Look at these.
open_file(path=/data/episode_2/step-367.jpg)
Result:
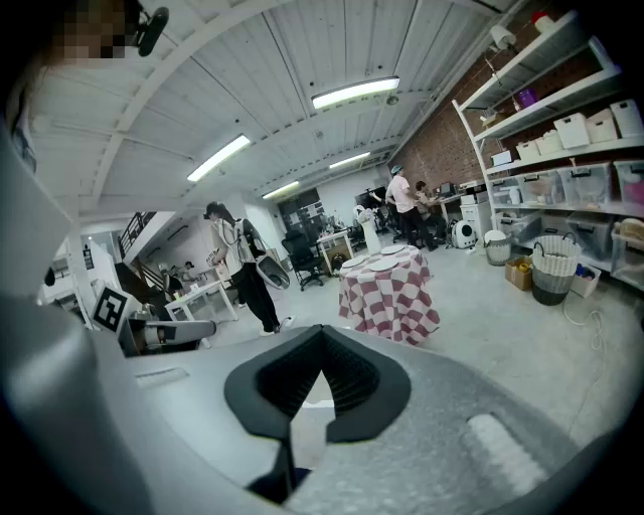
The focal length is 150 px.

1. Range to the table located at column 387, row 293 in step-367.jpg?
0.67m
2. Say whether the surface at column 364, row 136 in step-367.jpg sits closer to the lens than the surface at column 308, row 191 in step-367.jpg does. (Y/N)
Y
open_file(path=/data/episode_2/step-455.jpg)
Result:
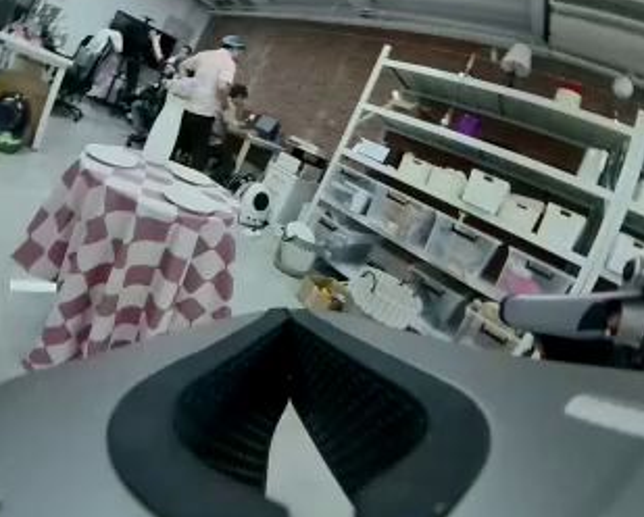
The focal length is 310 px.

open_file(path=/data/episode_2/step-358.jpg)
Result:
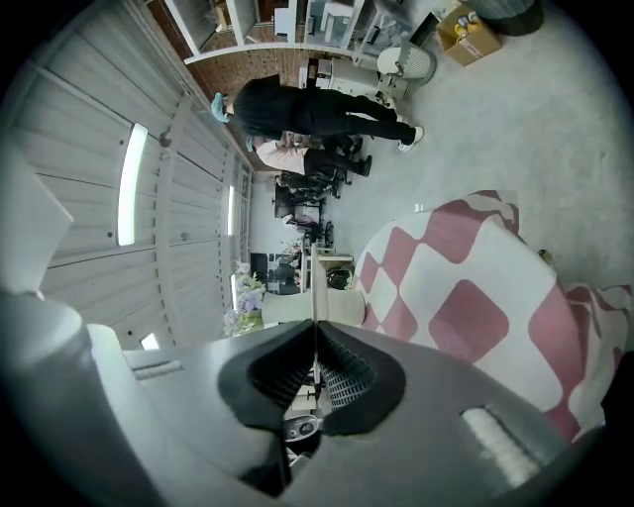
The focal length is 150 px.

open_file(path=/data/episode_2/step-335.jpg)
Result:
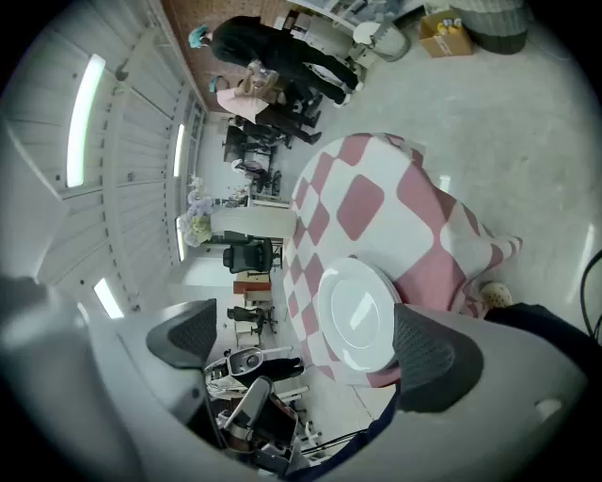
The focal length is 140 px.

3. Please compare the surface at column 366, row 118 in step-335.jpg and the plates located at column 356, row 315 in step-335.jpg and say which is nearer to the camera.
The plates located at column 356, row 315 in step-335.jpg
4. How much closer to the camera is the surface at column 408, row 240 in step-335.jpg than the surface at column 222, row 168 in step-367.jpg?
2.38m
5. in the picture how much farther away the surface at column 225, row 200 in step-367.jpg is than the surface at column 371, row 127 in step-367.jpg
0.86m
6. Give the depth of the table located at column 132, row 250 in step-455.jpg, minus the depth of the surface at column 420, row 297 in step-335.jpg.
0.55m
